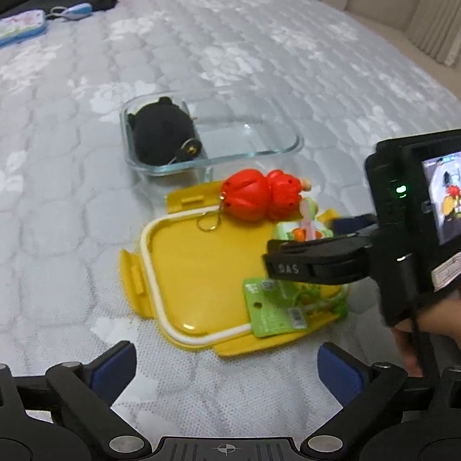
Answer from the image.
Input: A gripper sweeps horizontally across the image from the right edge to the left edge. Which does it pass first, the red toy at x=253, y=195 or the black plush toy at x=163, y=132?
(A) the black plush toy
(B) the red toy
Output: B
Input: Suppose someone exchanges the positions of the red toy at x=253, y=195 and the black plush toy at x=163, y=132; where would the red toy at x=253, y=195 sit relative to the black plush toy at x=163, y=132 in the photo, right or left?
(A) right
(B) left
Output: B
